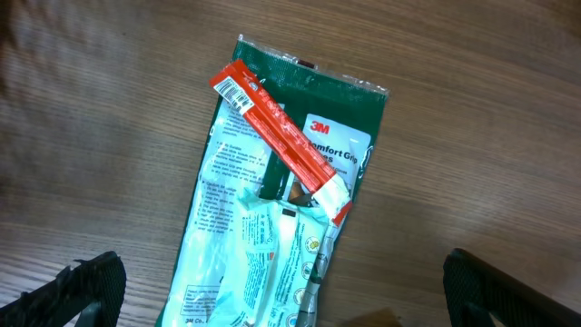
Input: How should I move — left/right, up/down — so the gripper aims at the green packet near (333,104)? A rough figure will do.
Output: 37 millimetres to the right and 6 millimetres up
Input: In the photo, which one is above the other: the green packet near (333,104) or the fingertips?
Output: the green packet near (333,104)
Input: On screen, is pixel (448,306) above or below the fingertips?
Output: below
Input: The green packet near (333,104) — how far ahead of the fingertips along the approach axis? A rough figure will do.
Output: 183 millimetres
